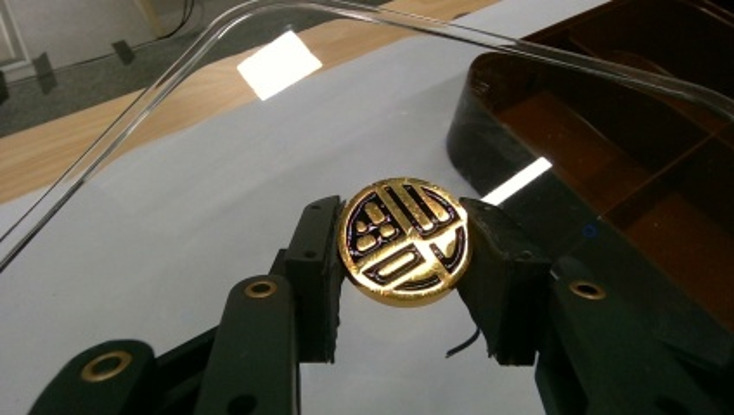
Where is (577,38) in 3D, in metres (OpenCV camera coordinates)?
(0.176, -0.142, 0.313)

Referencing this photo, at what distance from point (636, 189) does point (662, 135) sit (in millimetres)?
50

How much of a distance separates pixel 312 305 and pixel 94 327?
204 mm

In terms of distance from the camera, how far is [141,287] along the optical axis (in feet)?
0.732

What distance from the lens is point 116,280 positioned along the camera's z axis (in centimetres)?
22.5

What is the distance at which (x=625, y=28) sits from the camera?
1.114 feet

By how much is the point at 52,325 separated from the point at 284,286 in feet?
0.723

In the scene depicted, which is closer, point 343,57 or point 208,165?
point 208,165

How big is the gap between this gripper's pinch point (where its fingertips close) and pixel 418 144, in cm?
19.0

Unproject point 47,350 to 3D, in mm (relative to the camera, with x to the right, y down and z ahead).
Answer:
(-174, 78, 203)

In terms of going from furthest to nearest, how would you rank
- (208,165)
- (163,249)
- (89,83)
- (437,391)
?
(89,83) → (208,165) → (163,249) → (437,391)

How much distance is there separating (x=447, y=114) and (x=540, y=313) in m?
0.259

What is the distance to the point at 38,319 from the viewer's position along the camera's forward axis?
21.2 centimetres

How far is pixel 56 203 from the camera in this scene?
249 mm

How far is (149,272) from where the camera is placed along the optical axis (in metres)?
0.228

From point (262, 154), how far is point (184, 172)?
0.183 ft

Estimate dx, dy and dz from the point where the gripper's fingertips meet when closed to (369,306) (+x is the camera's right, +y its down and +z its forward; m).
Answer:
(-0.008, 0.051, 0.110)

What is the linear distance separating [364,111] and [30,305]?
25.3 centimetres

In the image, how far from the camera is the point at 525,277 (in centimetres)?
7.2

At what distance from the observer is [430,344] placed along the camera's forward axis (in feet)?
0.700

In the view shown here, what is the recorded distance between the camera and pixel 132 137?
0.284m

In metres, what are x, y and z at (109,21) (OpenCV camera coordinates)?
(-0.926, -0.671, 1.340)

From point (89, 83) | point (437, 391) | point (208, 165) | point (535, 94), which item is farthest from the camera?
point (89, 83)

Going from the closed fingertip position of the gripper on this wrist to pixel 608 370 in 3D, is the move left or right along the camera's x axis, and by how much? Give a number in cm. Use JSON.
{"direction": "right", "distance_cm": 2.3}

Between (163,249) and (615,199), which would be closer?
(163,249)

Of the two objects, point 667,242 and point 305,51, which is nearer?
point 667,242

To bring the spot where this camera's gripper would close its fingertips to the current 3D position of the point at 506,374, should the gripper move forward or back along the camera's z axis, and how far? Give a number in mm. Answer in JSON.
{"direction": "forward", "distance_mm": 94}
